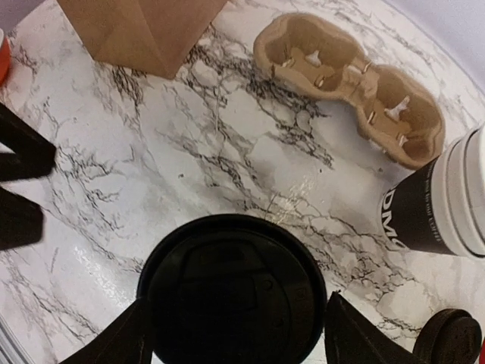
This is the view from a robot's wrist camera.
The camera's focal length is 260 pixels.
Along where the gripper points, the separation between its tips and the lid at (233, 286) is 1.0 centimetres.
